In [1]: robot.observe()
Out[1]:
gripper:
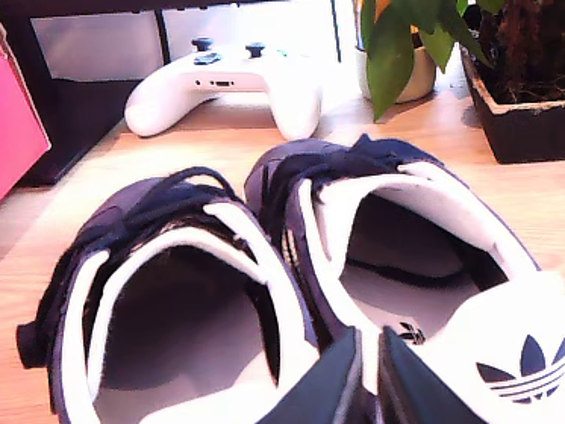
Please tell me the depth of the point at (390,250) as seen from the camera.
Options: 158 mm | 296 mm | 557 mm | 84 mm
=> 296 mm
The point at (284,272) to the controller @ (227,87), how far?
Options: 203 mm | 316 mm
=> 316 mm
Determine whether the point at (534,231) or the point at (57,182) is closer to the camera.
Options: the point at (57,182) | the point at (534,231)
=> the point at (534,231)
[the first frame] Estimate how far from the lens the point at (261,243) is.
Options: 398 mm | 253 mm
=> 253 mm
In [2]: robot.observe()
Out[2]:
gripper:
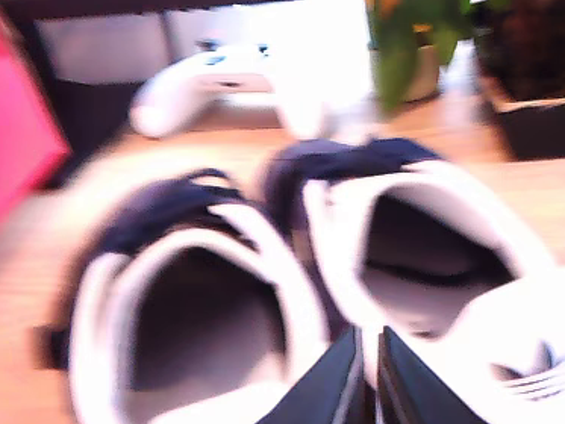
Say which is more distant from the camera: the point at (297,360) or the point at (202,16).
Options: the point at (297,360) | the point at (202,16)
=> the point at (202,16)
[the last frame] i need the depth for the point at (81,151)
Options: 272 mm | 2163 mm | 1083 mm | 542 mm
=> 542 mm
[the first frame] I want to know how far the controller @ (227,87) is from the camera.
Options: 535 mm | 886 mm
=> 535 mm
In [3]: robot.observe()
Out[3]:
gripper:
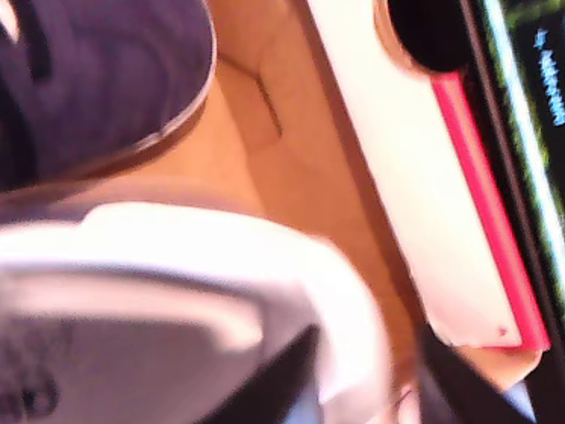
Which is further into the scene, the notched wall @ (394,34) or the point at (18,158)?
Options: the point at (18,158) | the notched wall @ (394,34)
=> the notched wall @ (394,34)
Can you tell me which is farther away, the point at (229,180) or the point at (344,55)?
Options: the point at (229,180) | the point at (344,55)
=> the point at (229,180)
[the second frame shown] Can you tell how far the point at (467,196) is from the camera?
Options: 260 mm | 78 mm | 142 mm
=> 260 mm
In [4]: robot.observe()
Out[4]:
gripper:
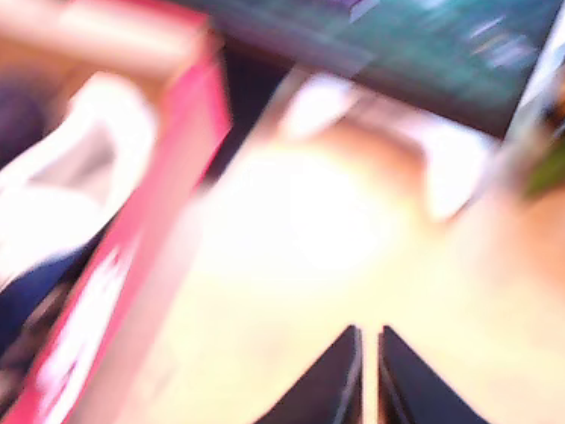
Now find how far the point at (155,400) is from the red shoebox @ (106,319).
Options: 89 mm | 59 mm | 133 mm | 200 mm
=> 59 mm
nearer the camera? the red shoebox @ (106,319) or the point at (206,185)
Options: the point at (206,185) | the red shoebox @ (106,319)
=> the red shoebox @ (106,319)
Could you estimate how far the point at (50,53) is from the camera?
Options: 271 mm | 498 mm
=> 498 mm
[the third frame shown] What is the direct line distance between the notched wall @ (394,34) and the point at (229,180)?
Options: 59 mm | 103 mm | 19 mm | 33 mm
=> 103 mm
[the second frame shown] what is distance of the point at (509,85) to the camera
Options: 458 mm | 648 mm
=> 458 mm
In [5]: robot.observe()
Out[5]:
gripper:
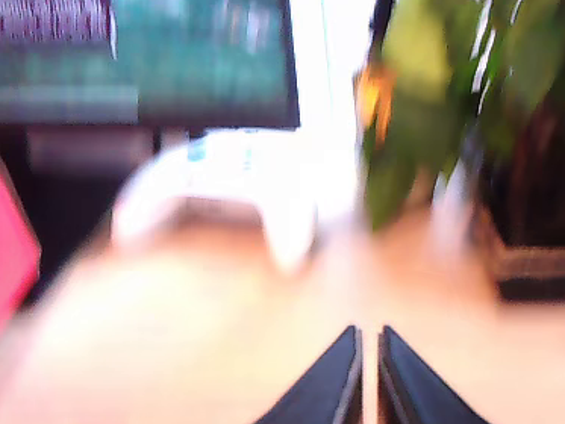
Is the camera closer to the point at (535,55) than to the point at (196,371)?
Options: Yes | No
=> Yes
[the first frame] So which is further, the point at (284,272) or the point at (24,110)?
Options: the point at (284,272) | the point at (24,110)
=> the point at (24,110)
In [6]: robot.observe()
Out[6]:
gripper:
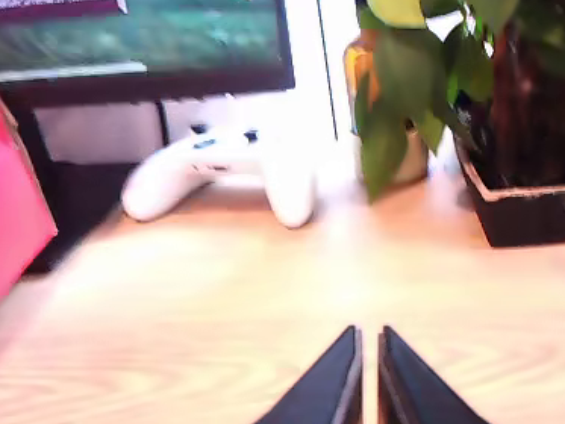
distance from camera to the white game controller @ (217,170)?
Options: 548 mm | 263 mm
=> 548 mm
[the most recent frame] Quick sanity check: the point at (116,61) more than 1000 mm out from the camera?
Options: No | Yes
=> No
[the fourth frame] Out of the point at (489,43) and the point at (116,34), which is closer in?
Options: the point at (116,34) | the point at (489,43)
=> the point at (489,43)
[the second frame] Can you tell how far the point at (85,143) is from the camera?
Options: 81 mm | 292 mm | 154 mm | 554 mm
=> 554 mm
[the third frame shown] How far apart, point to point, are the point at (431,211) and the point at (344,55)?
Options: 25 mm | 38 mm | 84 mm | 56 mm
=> 56 mm
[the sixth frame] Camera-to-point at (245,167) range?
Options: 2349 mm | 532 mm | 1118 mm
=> 532 mm
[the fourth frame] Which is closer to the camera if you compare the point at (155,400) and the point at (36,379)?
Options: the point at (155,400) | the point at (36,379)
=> the point at (36,379)
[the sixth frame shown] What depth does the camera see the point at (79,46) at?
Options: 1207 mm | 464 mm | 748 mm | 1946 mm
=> 464 mm
